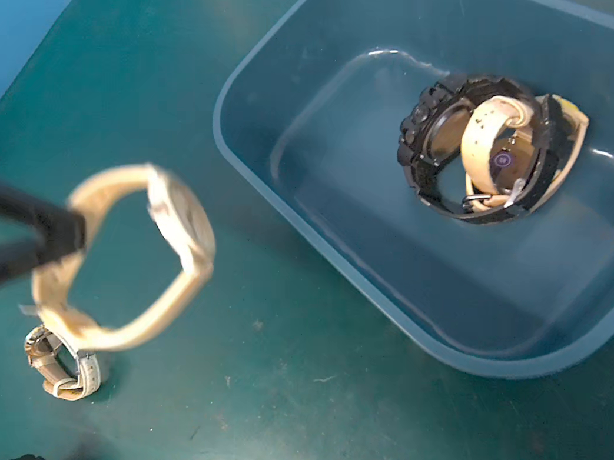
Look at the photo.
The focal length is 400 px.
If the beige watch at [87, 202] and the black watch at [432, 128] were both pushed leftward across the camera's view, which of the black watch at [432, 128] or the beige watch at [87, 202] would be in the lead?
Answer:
The beige watch
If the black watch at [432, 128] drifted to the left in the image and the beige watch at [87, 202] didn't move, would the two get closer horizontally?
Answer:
Yes
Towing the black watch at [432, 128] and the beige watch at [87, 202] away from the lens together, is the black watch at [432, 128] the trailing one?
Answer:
No
